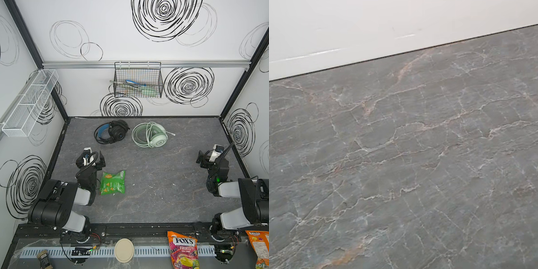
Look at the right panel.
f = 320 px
### Which is farther away in this picture, point x=466, y=158 or point x=279, y=146?
A: point x=466, y=158
B: point x=279, y=146
B

### Please verify whether the lens is less than 60 centimeters from point x=305, y=95.
A: No
B: Yes
B

### How far back from the lens is point x=476, y=119?
A: 46.2 centimeters
B: 30.8 centimeters
B

### depth of point x=338, y=31
A: 32.5 centimeters
B: 46.6 centimeters
B

### What's the z-distance of point x=355, y=38 from the camera?
A: 47.1 centimeters
B: 21.6 centimeters
A

### How far back from the lens is point x=481, y=243?
A: 21.1 centimeters
B: 34.4 centimeters
A

### How much distance lies between point x=481, y=243 and point x=476, y=119, point to point?
A: 27.8 centimeters
B: 13.0 centimeters
B

